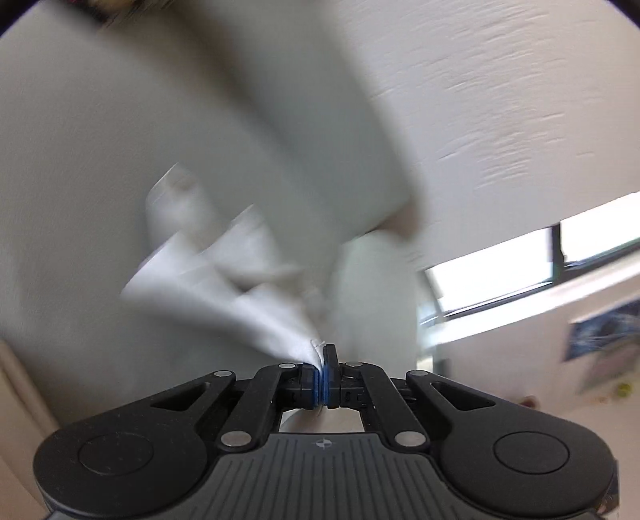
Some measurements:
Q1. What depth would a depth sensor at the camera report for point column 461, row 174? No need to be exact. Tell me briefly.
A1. I'd say 78 cm.

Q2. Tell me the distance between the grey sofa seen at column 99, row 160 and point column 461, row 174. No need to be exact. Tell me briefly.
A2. Approximately 87 cm.

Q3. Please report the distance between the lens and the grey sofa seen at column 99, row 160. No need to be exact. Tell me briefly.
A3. Depth: 22 cm.

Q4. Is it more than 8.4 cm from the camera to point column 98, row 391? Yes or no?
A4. yes

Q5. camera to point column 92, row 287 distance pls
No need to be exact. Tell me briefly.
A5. That's 18 cm.

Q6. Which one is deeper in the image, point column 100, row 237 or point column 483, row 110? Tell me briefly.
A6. Probably point column 483, row 110.

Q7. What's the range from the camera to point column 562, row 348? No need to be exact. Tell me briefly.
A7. Its depth is about 132 cm.

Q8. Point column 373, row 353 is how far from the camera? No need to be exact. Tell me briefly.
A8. The depth is 58 cm.

